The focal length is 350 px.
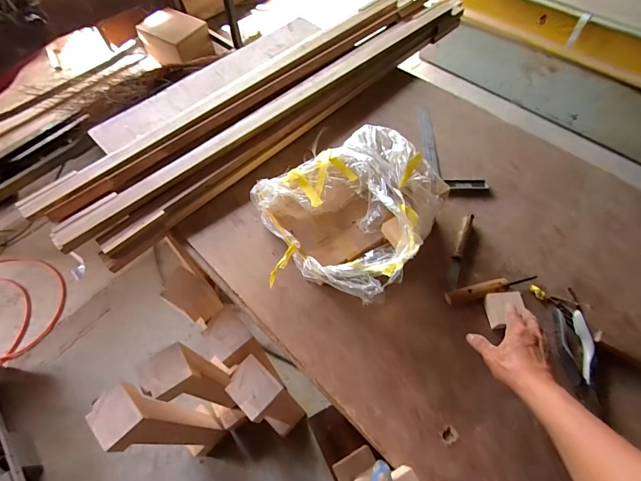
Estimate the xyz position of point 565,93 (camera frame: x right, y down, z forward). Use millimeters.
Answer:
(1064, -639, 1509)

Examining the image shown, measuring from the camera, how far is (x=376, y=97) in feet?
3.155

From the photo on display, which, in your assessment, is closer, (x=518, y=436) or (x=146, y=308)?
(x=518, y=436)

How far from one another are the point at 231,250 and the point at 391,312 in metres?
0.356

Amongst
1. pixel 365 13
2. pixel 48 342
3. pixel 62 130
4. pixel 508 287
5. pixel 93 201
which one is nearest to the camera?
pixel 508 287

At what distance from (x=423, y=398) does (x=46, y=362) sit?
147.6 cm

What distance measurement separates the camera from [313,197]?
0.702 metres

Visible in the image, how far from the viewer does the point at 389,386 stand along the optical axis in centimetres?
60.3

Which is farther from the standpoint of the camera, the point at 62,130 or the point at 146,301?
the point at 62,130

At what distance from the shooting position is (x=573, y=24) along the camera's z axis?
53.64 inches

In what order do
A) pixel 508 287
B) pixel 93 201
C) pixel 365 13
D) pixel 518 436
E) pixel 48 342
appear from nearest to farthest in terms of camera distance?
pixel 518 436 → pixel 508 287 → pixel 93 201 → pixel 365 13 → pixel 48 342

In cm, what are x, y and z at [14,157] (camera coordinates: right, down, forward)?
(-153.8, -41.8, 175.0)

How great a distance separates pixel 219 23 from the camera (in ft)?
7.163

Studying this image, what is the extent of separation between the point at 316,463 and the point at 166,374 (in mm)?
678

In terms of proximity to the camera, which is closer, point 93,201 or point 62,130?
point 93,201

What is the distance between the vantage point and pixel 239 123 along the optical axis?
86.1 cm

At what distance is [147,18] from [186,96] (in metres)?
1.530

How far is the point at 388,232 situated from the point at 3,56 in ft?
5.291

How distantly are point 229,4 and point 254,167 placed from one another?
4.616 feet

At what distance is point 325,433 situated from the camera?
1003mm

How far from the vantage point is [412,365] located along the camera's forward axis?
24.23 inches

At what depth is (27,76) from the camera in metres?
2.044

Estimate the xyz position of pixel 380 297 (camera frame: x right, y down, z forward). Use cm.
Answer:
(11.6, 11.1, 67.5)
